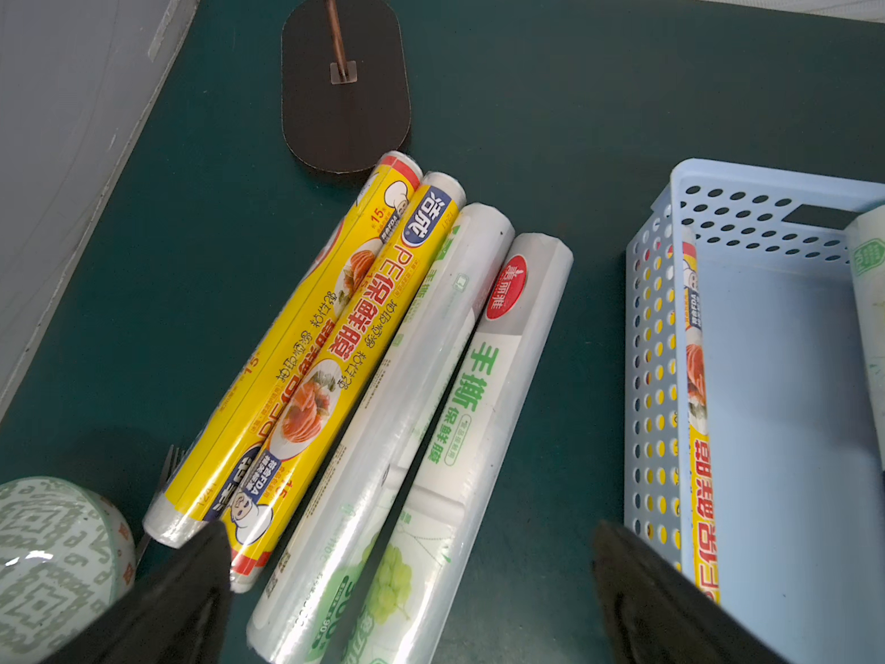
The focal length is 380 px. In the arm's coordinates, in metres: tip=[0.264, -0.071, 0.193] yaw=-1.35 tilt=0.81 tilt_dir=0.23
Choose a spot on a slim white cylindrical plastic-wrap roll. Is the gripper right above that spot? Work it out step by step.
Slim white cylindrical plastic-wrap roll: pixel (413, 590)
Spot straight below the gripper: (419, 505)
Error right in the image ~ -0.004 m
Error up in the image ~ -0.042 m
Image right, in the arm's axes = (cos(yaw), sin(yaw)) = (cos(-1.35), sin(-1.35)) = (0.219, -0.976)
Image up, in the arm's axes = (-sin(yaw), cos(yaw)) = (0.976, 0.219)
Move = error right * image right + error up * image up = -0.004 * (0.219, -0.976) + (-0.042) * (0.976, 0.219) = (-0.042, -0.005) m
New position = tip + move = (0.264, -0.071) + (-0.042, -0.005) = (0.222, -0.076) m
Length of the move = sqrt((-0.042)**2 + (-0.005)**2) = 0.042 m
Lined up (within 0.02 m)? 0.042 >= 0.02, so no
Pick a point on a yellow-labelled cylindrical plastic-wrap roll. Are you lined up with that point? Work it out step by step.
Yellow-labelled cylindrical plastic-wrap roll: pixel (204, 481)
Spot straight below the gripper: (419, 505)
Error right in the image ~ -0.136 m
Error up in the image ~ 0.013 m
Image right, in the arm's axes = (cos(yaw), sin(yaw)) = (cos(-1.35), sin(-1.35)) = (0.219, -0.976)
Image up, in the arm's axes = (-sin(yaw), cos(yaw)) = (0.976, 0.219)
Move = error right * image right + error up * image up = -0.136 * (0.219, -0.976) + 0.013 * (0.976, 0.219) = (-0.017, 0.136) m
New position = tip + move = (0.264, -0.071) + (-0.017, 0.136) = (0.247, 0.065) m
Length of the move = sqrt((-0.017)**2 + 0.136**2) = 0.137 m
Lined up (within 0.02 m)? 0.137 >= 0.02, so no
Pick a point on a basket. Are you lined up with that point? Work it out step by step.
Basket: pixel (799, 543)
Spot straight below the gripper: (419, 505)
Error right in the image ~ 0.253 m
Error up in the image ~ -0.026 m
Image right, in the arm's axes = (cos(yaw), sin(yaw)) = (cos(-1.35), sin(-1.35)) = (0.219, -0.976)
Image up, in the arm's axes = (-sin(yaw), cos(yaw)) = (0.976, 0.219)
Move = error right * image right + error up * image up = 0.253 * (0.219, -0.976) + (-0.026) * (0.976, 0.219) = (0.030, -0.253) m
New position = tip + move = (0.264, -0.071) + (0.030, -0.253) = (0.294, -0.324) m
Length of the move = sqrt(0.030**2 + (-0.253)**2) = 0.255 m
Lined up (within 0.02 m)? 0.255 >= 0.02, so no
